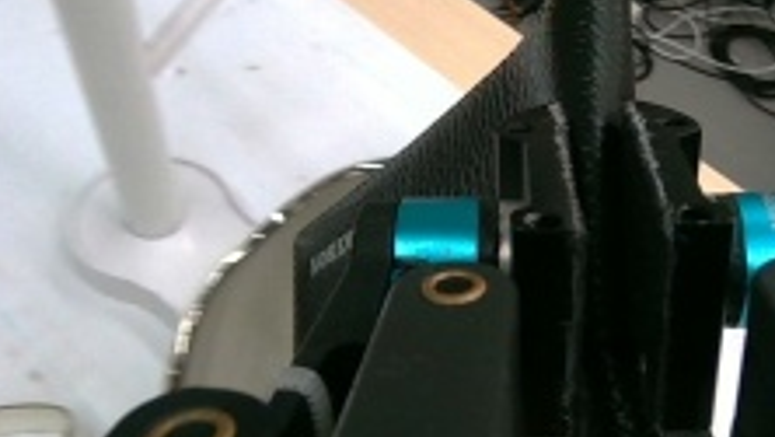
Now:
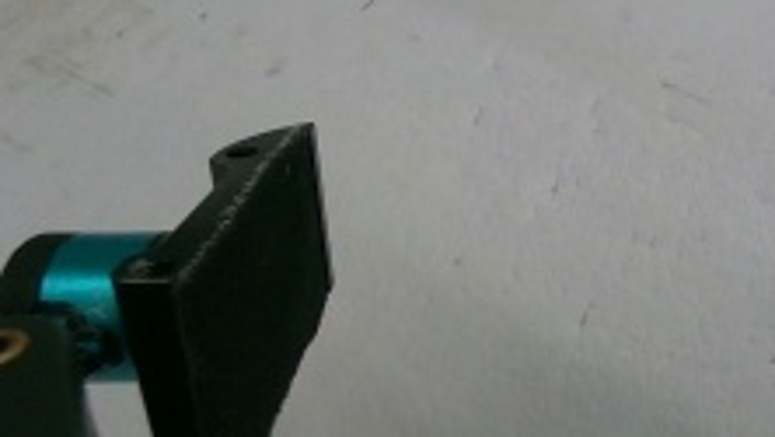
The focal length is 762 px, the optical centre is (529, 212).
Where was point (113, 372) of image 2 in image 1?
on the gripper
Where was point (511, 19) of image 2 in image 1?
out of view
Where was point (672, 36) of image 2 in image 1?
out of view
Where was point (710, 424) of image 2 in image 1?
out of view
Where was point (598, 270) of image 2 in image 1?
out of view
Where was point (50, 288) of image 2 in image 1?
on the gripper
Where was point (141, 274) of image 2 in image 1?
on the gripper
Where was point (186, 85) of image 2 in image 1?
out of view
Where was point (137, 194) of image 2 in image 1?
out of view
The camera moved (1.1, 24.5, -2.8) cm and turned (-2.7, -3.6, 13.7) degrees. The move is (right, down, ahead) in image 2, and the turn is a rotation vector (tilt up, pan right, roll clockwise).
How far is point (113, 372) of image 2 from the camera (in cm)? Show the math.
Match in image 1: it moves with the camera, so can't triangulate
Estimated depth ≈ 7.9 cm
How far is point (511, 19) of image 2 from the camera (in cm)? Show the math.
Match in image 1: out of view, so can't triangulate
Estimated depth ≈ 20.3 cm
